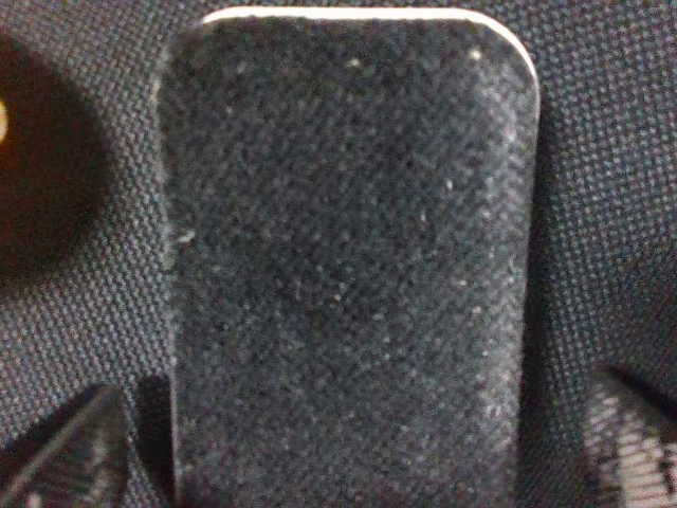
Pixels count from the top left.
Depth check: is the point at (575, 261) in front of the point at (459, 21) from the camera's point of view? Return a boolean. Answer: False
what is distance of the point at (553, 176) to the camera
(in centimetres) Tell me briefly. Answer: It's about 12.3 centimeters away.
Camera-to-point at (314, 149) range (centimetres)? Tell me briefly. Answer: The camera is 9.9 centimeters from the point at (314, 149).
distance camera the point at (322, 227)
(in centimetres) Tell me briefly. Answer: 10.2 centimeters.
